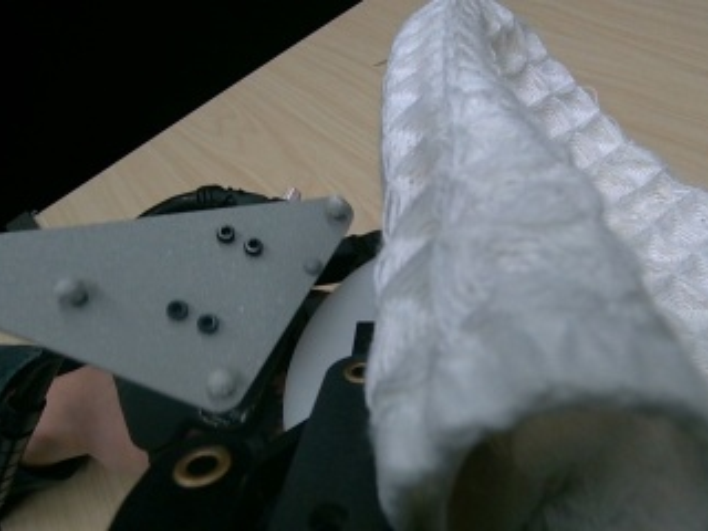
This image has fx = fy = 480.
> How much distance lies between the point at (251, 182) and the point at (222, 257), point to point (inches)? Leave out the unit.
10.4
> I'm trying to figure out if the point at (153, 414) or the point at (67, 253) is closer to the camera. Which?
point at (67, 253)
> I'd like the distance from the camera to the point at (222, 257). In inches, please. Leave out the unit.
4.5
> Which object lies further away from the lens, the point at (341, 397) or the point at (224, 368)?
point at (224, 368)
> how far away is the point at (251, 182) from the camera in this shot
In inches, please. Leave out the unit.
14.5
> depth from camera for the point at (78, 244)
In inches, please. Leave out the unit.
4.2
